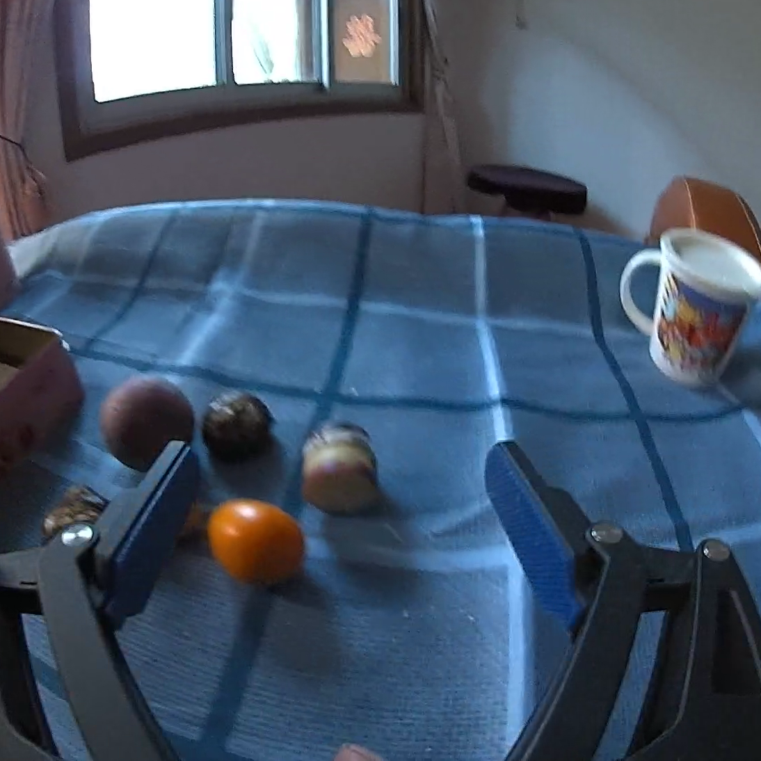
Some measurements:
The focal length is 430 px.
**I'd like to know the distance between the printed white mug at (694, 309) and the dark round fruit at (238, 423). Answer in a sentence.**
The printed white mug and the dark round fruit at (238, 423) are 30.4 cm apart.

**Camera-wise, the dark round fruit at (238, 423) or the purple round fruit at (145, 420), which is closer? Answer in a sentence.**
Of the purple round fruit at (145, 420) and the dark round fruit at (238, 423), the one nearer the lens is the purple round fruit.

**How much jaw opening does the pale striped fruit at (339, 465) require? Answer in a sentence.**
The true width of the pale striped fruit at (339, 465) is 3.3 cm.

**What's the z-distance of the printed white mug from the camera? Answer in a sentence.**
In camera coordinates, the printed white mug has a depth of 21.9 cm.

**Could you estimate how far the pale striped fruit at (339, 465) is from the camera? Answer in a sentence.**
From the viewpoint of this photo, the pale striped fruit at (339, 465) is 17.6 cm away.

